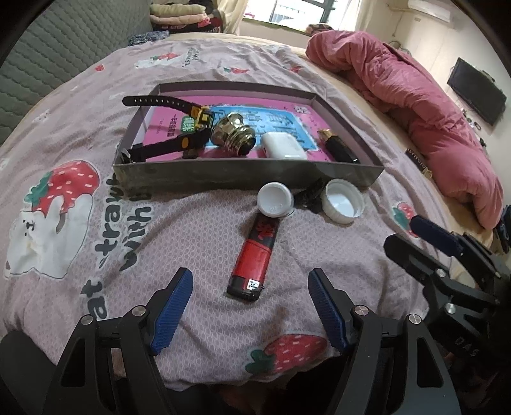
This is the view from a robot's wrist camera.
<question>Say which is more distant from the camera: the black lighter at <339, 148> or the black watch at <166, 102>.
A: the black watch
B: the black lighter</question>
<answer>B</answer>
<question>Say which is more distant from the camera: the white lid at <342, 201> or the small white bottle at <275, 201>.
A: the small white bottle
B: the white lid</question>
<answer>B</answer>
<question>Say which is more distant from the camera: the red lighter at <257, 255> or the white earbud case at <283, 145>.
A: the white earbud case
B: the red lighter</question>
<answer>A</answer>
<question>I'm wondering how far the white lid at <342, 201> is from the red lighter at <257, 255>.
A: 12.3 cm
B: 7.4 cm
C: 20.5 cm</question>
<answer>A</answer>
